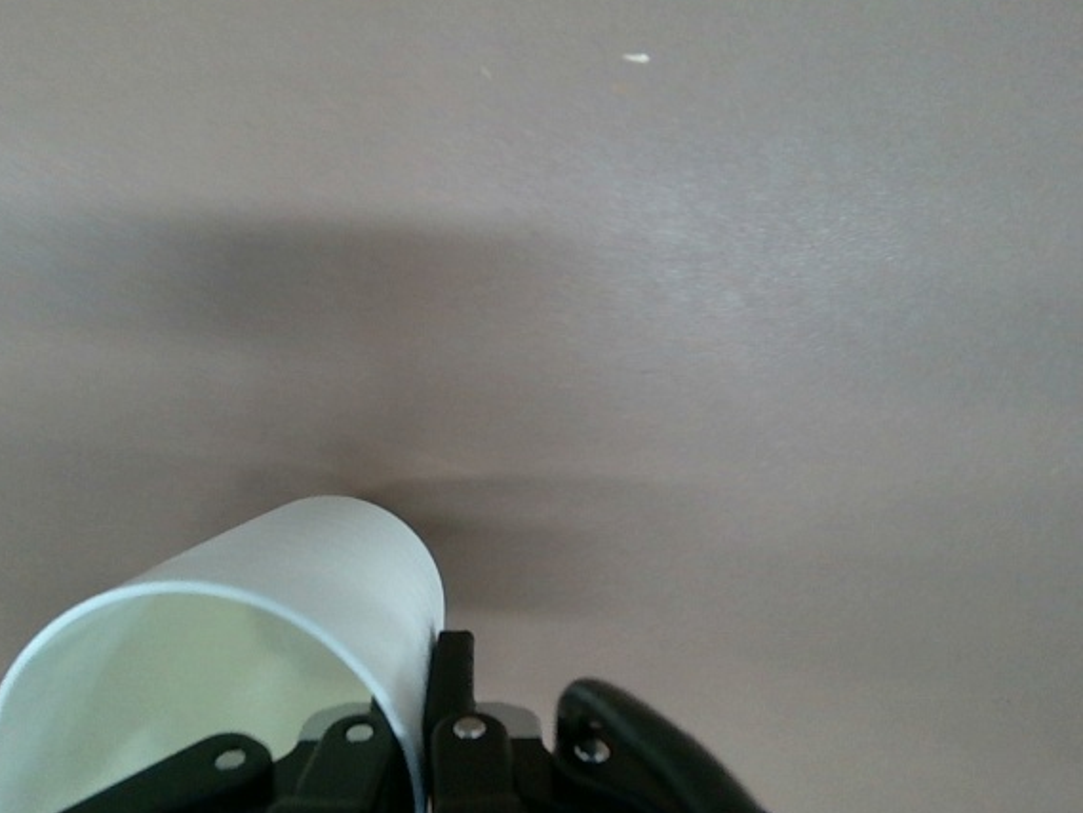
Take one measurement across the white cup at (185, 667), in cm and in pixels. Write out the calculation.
Real span: about 7.4 cm
Edge pixels: (7, 673), (426, 661)
Span in pixels = sqrt((426 - 7)^2 + (673 - 661)^2) = 419 px
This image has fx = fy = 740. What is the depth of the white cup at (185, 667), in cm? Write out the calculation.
Distance from the camera = focal length * real span / span in pixels = 740 * 7.4 / 419 = 13.1 cm
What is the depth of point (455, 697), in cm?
13.1
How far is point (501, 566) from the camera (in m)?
0.217
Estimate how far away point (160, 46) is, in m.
0.194
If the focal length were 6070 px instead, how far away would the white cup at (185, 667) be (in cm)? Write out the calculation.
Distance from the camera = focal length * real span / span in pixels = 6070 * 7.4 / 419 = 107.2 cm
